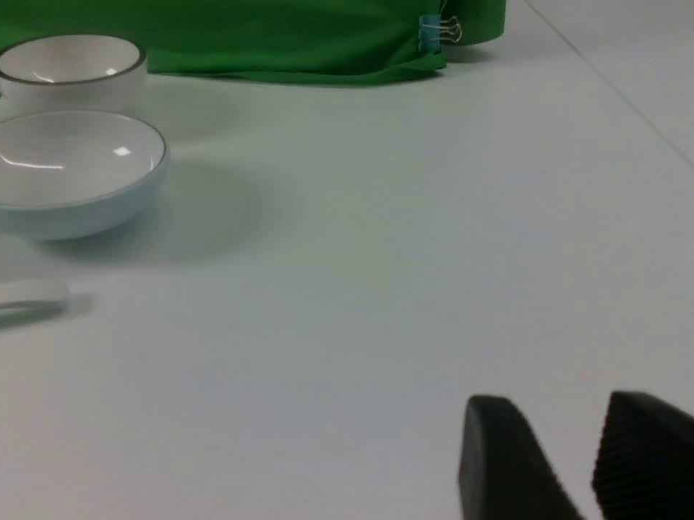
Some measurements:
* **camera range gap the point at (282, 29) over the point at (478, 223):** 18.2cm.
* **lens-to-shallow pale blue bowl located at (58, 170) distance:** 47.0cm.
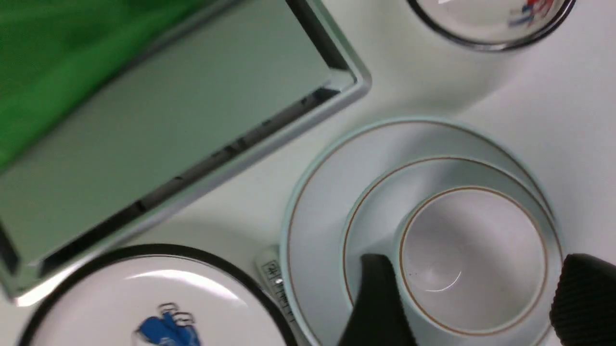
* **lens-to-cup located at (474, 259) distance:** 27.6cm.
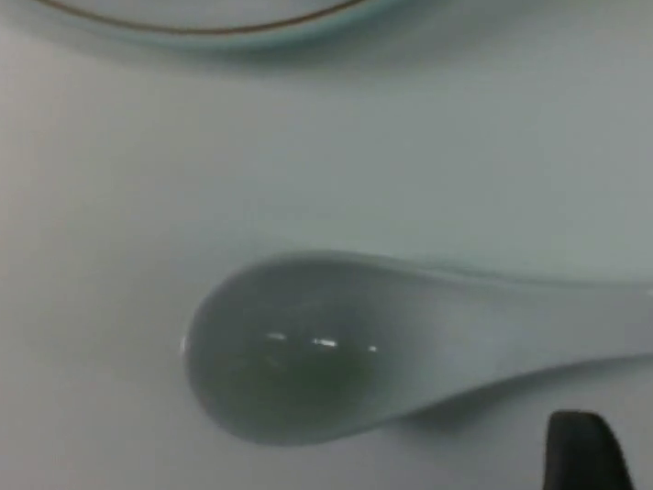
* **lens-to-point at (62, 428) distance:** 21.1cm.
